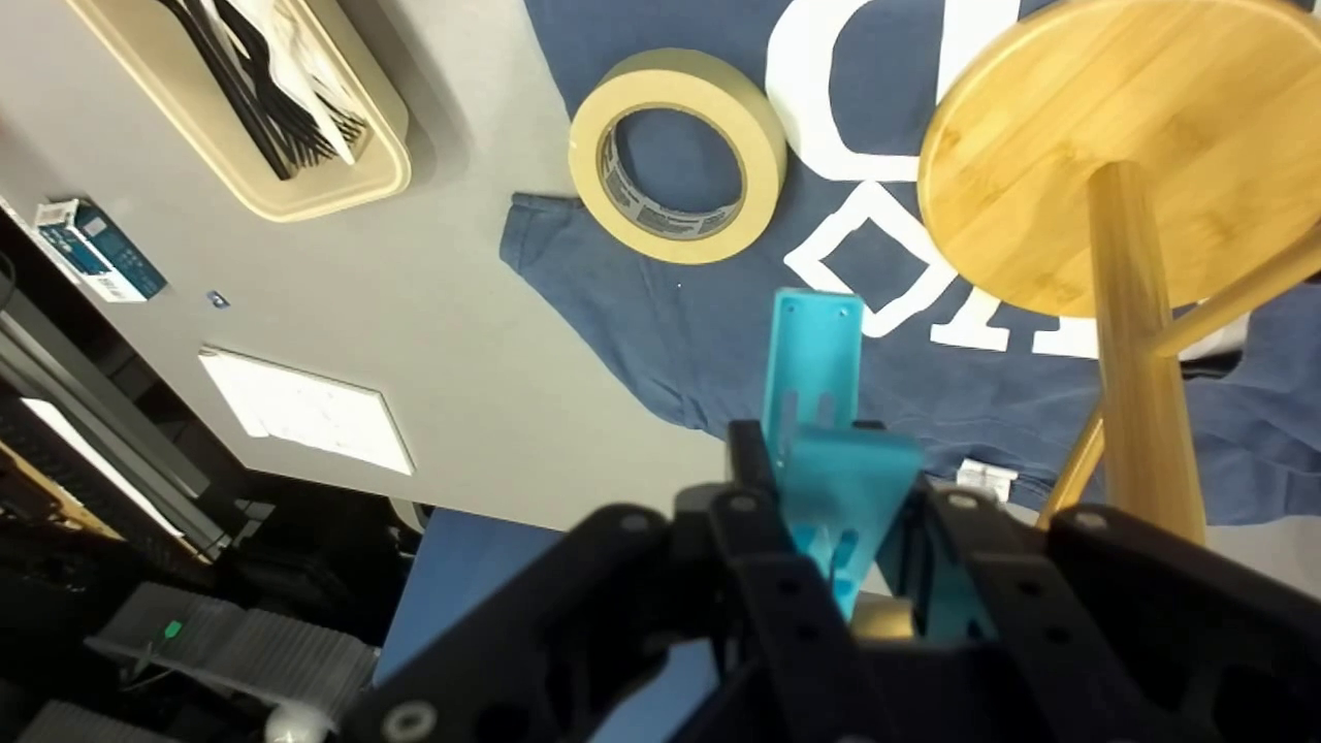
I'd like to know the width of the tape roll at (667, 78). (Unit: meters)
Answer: 0.110
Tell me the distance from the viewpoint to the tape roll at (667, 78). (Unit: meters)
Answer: 0.356
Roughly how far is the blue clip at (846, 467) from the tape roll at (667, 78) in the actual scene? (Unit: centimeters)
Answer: 26.7
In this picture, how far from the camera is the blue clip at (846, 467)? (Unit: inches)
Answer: 5.6
